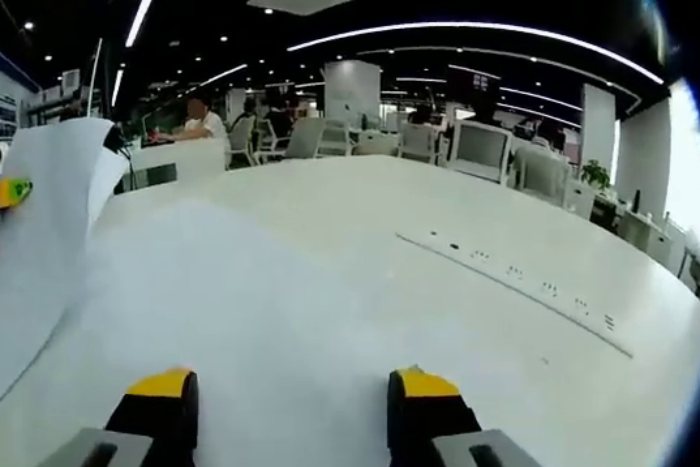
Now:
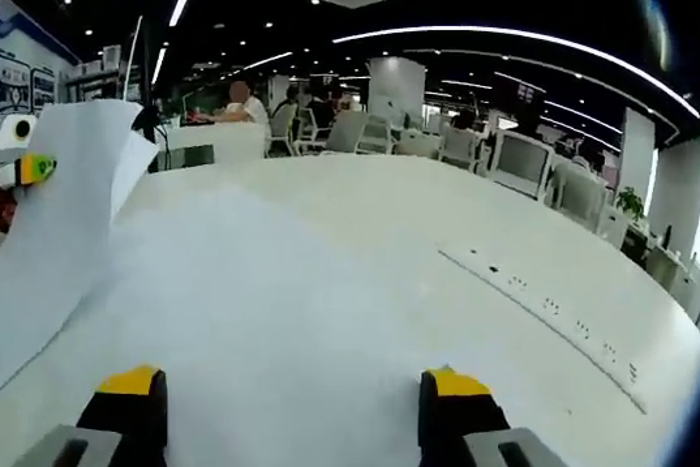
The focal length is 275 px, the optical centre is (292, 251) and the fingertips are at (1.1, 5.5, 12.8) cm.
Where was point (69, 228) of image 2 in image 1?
[47, 246]
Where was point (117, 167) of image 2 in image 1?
[93, 180]
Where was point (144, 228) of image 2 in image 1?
[112, 248]
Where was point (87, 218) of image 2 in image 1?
[63, 236]
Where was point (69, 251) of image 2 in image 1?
[48, 268]
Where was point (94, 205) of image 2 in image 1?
[70, 222]
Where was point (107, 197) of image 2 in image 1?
[83, 211]
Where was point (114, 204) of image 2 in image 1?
[90, 217]
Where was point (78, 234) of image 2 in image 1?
[55, 253]
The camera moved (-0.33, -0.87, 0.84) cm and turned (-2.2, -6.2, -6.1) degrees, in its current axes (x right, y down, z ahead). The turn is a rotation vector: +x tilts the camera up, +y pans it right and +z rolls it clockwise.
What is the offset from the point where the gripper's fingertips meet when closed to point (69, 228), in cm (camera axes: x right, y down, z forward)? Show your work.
Same point in image 1: (47, 246)
Lens distortion: too large to triangulate
Estimated depth ≈ 14.0 cm
Right of the camera ≈ -15.0 cm
Down from the camera ≈ -1.5 cm
From the fingertips = (right, down, depth) − fingertips = (-15.0, -1.5, 14.0) − (1.1, 5.5, 12.8) = (-16.1, -7.0, 1.2) cm
Between the fingers? no
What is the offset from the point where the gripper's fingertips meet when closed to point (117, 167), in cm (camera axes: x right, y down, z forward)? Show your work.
Same point in image 1: (93, 180)
Lens distortion: too large to triangulate
Estimated depth ≈ 14.7 cm
Right of the camera ≈ -11.4 cm
Down from the camera ≈ -5.5 cm
From the fingertips = (right, down, depth) − fingertips = (-11.4, -5.5, 14.7) − (1.1, 5.5, 12.8) = (-12.5, -11.0, 1.9) cm
Between the fingers? no
